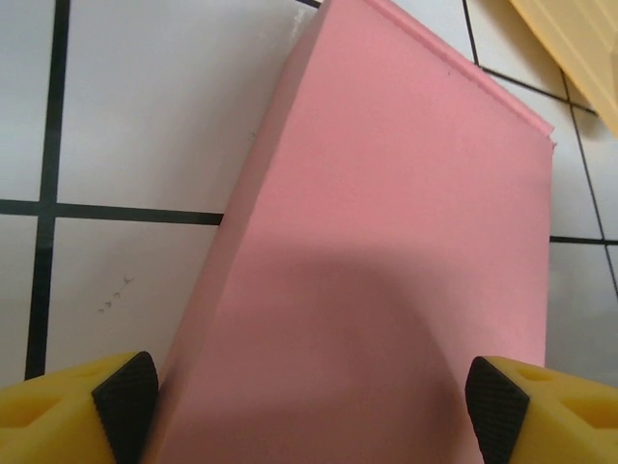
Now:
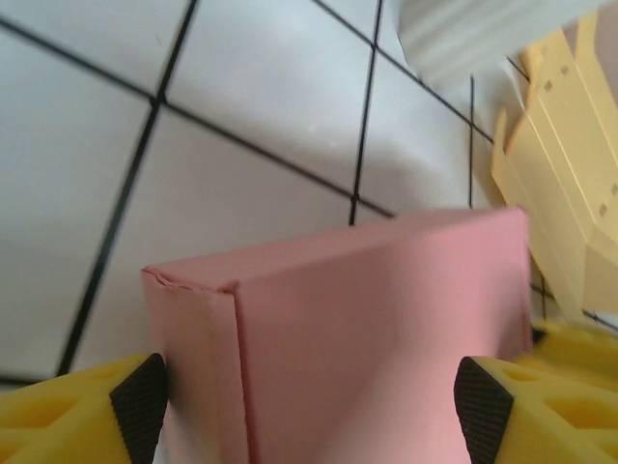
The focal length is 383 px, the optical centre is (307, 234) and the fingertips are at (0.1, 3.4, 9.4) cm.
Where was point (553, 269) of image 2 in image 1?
[576, 65]
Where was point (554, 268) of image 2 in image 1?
[577, 64]
